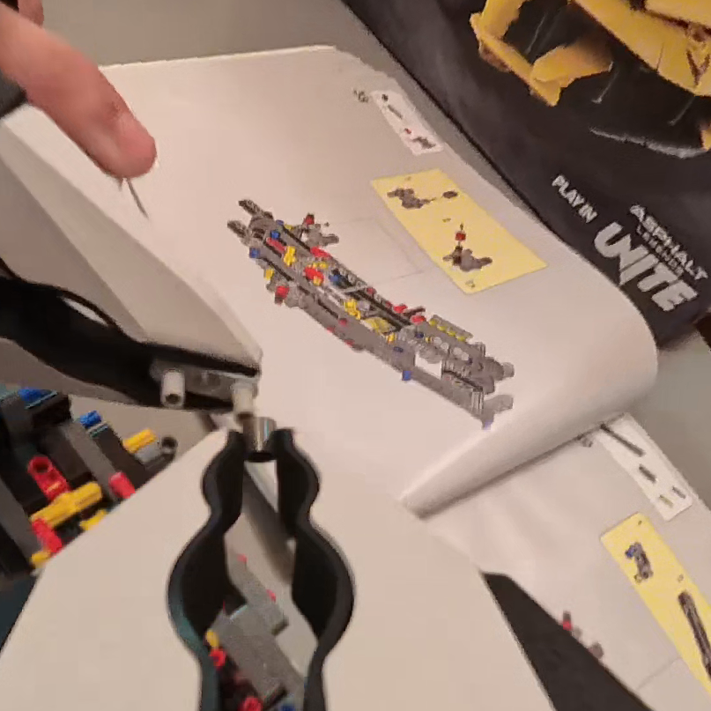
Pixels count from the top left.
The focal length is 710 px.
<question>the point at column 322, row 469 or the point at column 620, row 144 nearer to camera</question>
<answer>the point at column 322, row 469</answer>
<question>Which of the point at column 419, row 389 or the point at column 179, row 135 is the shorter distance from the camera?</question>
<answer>the point at column 419, row 389</answer>
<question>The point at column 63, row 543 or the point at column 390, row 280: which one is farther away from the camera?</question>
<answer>the point at column 390, row 280</answer>
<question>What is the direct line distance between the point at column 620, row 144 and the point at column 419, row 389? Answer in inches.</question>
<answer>~6.8 inches</answer>
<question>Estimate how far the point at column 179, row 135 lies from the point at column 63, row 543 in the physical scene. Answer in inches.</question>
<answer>~8.7 inches</answer>
